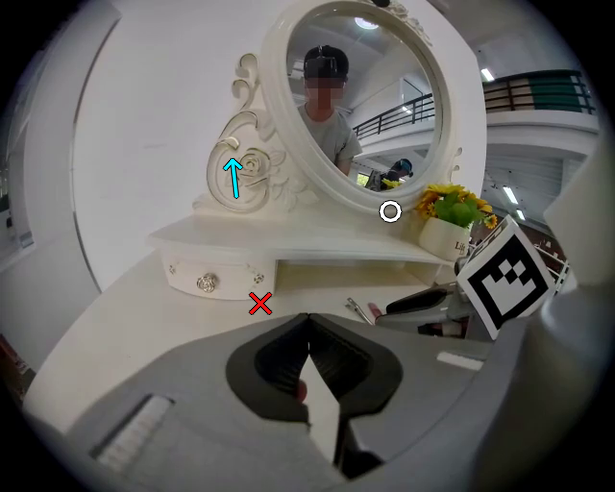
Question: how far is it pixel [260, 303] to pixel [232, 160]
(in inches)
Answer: ~9 inches

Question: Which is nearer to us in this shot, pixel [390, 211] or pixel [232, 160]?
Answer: pixel [232, 160]

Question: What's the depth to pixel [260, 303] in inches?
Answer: ~8 inches

